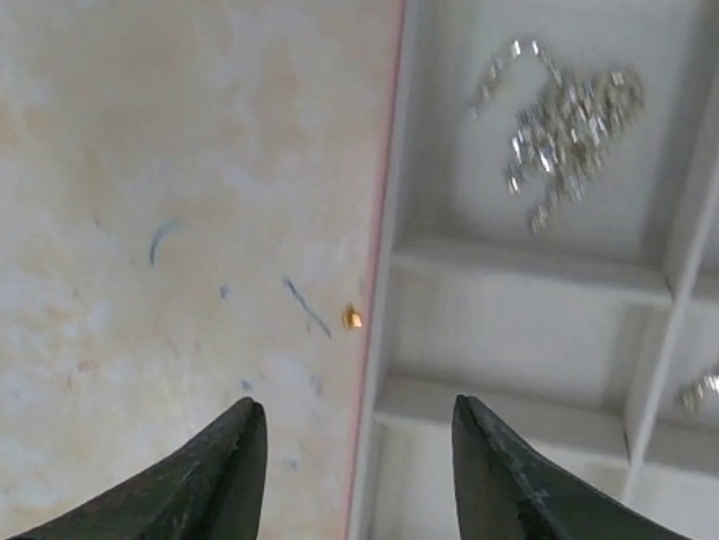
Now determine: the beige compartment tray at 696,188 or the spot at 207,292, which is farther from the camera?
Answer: spot at 207,292
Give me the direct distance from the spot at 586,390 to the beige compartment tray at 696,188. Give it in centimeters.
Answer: 7.4
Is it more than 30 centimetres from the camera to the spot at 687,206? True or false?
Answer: False.
